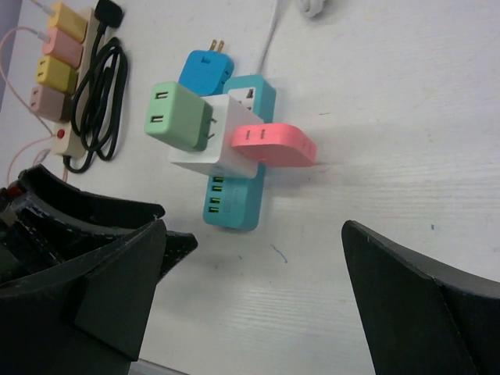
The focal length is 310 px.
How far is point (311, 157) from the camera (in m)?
0.25
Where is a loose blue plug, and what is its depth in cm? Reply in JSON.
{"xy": [205, 70], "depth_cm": 36.3}
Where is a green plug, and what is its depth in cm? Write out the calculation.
Position in the image: (176, 117)
Opposite edges: (148, 109), (210, 123)
Span in pixels = √((210 - 148)² + (123 - 109)²) = 64 px
Physical span ≈ 4.7 cm
Depth = focal length × physical span / span in pixels = 310 × 4.7 / 64 = 22.8 cm
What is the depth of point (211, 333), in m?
0.32
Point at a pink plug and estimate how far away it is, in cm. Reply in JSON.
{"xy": [273, 145], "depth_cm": 22.3}
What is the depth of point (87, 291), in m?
0.08
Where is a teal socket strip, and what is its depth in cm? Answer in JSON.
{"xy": [235, 205], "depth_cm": 29.5}
